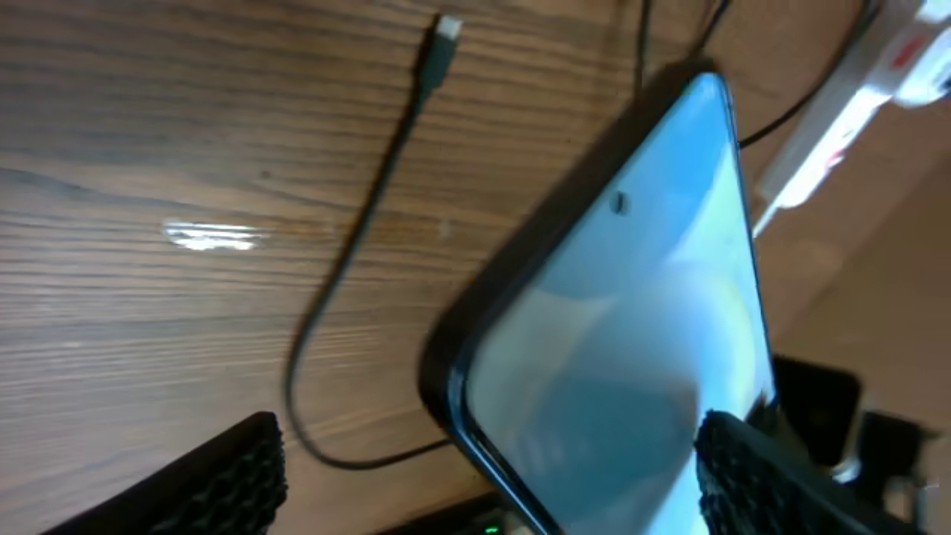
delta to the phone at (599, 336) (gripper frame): 2 centimeters to the right, then 3 centimeters up, then 1 centimeter back.
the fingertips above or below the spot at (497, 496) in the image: Above.
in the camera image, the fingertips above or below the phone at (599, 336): Below.
